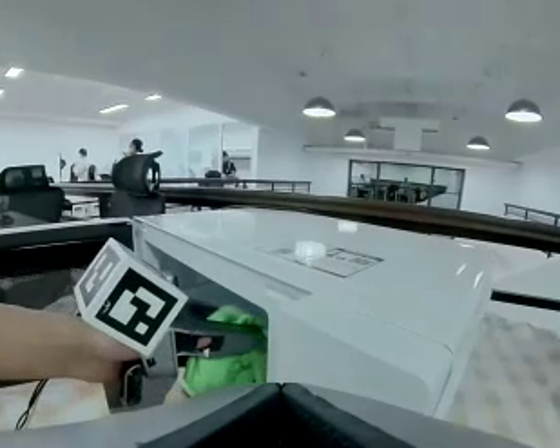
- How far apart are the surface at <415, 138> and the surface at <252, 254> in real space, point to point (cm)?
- Estimated: 681.3 cm.
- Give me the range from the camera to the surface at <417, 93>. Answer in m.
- The surface at <417, 93> sits about 5.049 m away.
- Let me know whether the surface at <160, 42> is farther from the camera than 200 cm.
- Yes.
